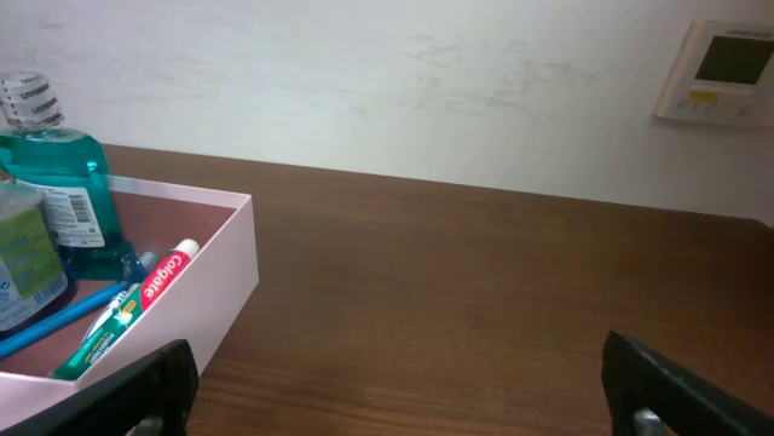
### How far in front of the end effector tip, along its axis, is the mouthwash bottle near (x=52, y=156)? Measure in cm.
20.9 cm ahead.

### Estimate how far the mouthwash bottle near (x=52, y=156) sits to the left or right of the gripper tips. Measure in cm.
It's 24.9 cm left.

